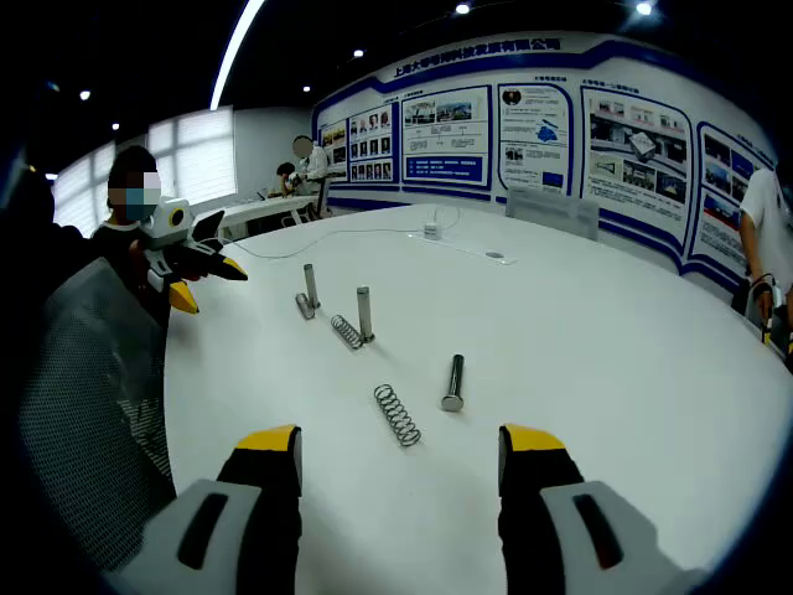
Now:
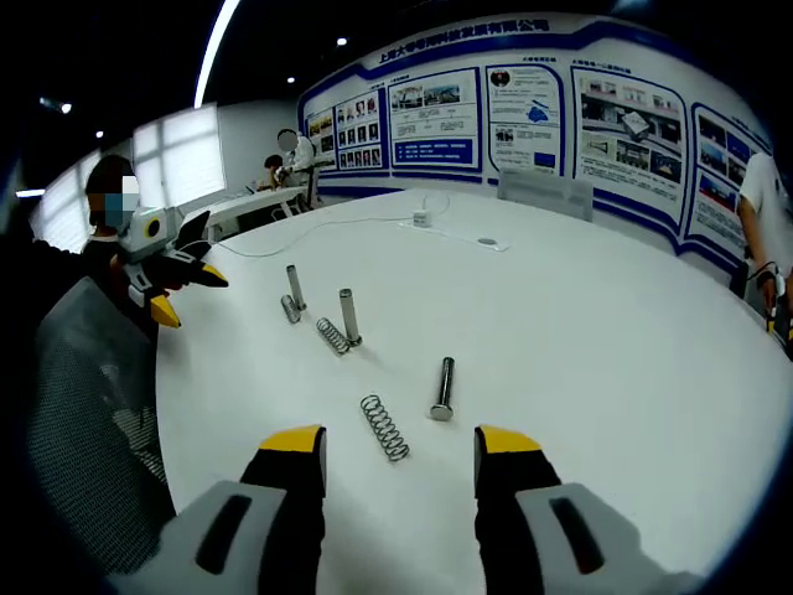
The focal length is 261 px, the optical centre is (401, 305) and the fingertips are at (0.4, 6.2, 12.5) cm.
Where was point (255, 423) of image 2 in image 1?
[265, 412]
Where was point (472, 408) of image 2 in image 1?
[481, 401]
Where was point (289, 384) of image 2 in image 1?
[302, 375]
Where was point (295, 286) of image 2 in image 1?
[311, 285]
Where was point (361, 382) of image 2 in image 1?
[373, 374]
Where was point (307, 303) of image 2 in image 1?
[321, 302]
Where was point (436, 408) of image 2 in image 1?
[448, 398]
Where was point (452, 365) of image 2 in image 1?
[461, 362]
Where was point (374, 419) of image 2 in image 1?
[387, 407]
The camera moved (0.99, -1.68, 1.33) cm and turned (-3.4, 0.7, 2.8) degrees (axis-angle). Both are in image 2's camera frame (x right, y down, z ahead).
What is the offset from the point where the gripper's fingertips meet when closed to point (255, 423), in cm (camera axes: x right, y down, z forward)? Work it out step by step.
Same point in image 1: (265, 412)
Lens distortion: too large to triangulate
Depth ≈ 17.3 cm
Right of the camera ≈ -11.9 cm
Down from the camera ≈ 9.6 cm
Offset = (right, down, depth) - fingertips = (-11.9, 9.6, 17.3) - (0.4, 6.2, 12.5) = (-12.3, 3.4, 4.8) cm
If I closed now, would that point be between the fingertips? no
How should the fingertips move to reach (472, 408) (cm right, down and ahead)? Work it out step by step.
Same point in image 1: (481, 401)
Lens distortion: small
Without the rotation = (481, 401) rotated by (3.4, -0.7, -2.8) degrees = (480, 380)
Disparity in y = 380 - 408 = -28 px
Pixels from centre = 380 - 305 = 75 px
Depth = (focal length × move down - pixels from centre × move ahead) / disparity = (261 × (-1.68) - 75 × 1.33) / (-28) = (-438.48 - 99.75) / (-28) = -538.23 / (-28) = 19.2 cm
Right of the camera ≈ 5.7 cm
Down from the camera ≈ 8.3 cm
Offset = (right, down, depth) - fingertips = (5.7, 8.3, 19.2) - (0.4, 6.2, 12.5) = (5.3, 2.1, 6.7) cm
If I closed now, would that point be between the fingertips? no
